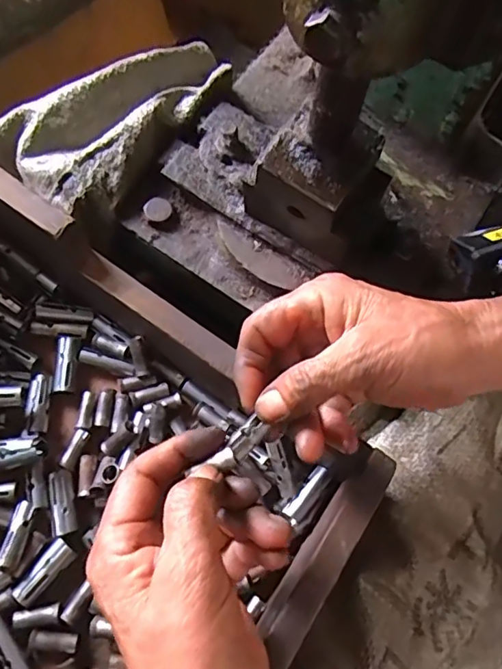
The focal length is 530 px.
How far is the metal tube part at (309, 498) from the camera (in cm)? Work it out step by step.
Edge pixels: (329, 472), (289, 522)
Actual span ≈ 3.9 cm
Span in the image = √((329 - 289)² + (522 - 472)²) = 64 px
Distance = focal length · actual span / span in the image = 530 · 3.9 / 64 = 32.3 cm
